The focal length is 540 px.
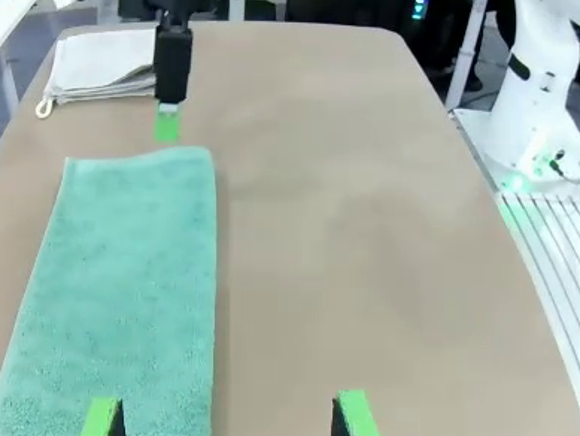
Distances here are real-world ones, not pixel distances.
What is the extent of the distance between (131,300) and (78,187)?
0.176 meters

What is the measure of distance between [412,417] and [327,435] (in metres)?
0.071

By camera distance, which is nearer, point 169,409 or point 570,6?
point 169,409

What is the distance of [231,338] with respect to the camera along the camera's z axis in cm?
43.6

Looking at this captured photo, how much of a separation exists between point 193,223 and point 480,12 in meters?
1.794

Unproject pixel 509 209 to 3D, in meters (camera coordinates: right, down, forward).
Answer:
(0.353, -0.019, 0.824)

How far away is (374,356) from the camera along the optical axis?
0.437 metres

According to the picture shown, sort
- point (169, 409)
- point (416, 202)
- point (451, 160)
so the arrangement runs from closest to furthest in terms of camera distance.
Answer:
point (169, 409), point (416, 202), point (451, 160)

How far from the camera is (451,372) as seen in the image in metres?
0.431

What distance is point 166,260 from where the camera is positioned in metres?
0.487

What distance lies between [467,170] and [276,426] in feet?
1.344

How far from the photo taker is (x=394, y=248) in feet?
1.746

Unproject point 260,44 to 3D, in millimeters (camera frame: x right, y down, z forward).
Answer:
(-43, -283, 850)

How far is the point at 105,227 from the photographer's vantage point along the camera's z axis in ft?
1.681

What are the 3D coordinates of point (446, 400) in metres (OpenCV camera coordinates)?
(0.130, 0.144, 0.410)

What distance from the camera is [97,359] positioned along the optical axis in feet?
1.320

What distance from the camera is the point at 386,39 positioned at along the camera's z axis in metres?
0.915

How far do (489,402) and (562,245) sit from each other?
468 millimetres

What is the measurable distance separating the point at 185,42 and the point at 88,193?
0.211 m

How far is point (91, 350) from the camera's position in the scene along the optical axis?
40.8 cm

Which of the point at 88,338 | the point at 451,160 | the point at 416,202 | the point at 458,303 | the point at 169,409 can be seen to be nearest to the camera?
the point at 169,409

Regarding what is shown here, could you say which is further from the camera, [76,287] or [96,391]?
[76,287]

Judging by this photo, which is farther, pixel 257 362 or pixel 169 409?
pixel 257 362
